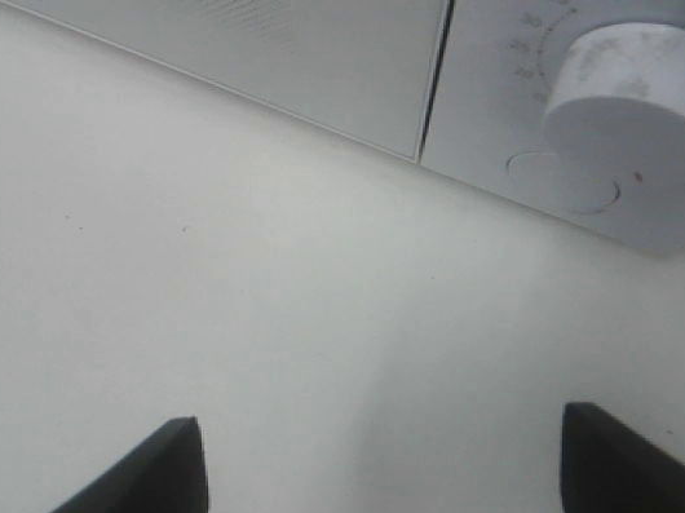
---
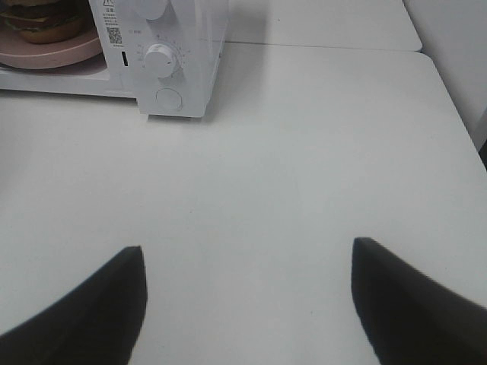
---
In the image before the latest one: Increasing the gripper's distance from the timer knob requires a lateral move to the left.
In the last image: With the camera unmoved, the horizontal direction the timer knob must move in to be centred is right.
